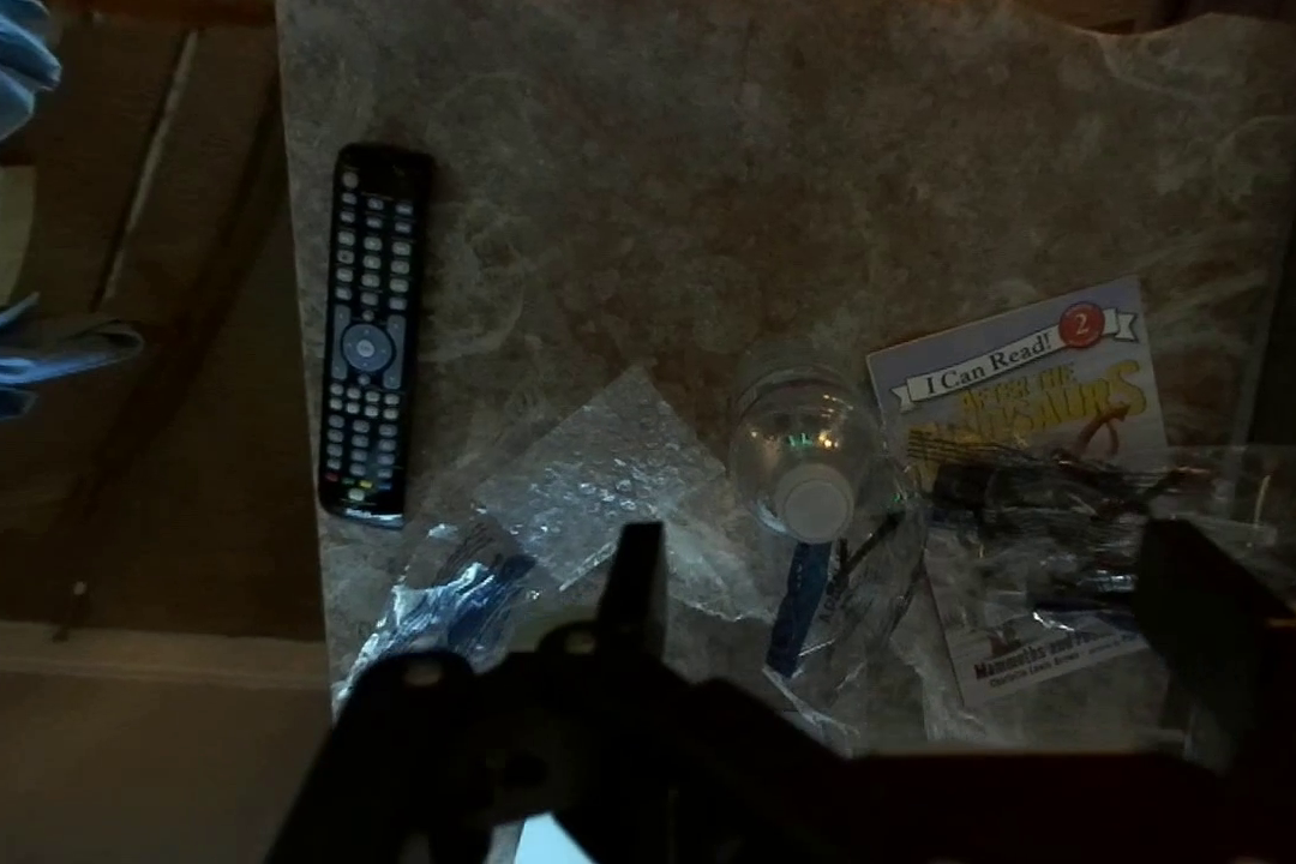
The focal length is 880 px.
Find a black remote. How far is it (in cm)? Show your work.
Location: (381, 172)
Edges: (355, 519), (385, 147)
Size in pixels = √((385 - 355)² + (519 - 147)²) = 373 px
True size ≈ 20.9 cm
Distance from the camera = focal length · true size / size in pixels = 880 · 20.9 / 373 = 49.3 cm
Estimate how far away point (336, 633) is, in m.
0.559
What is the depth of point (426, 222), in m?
0.483
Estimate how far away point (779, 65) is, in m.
0.460
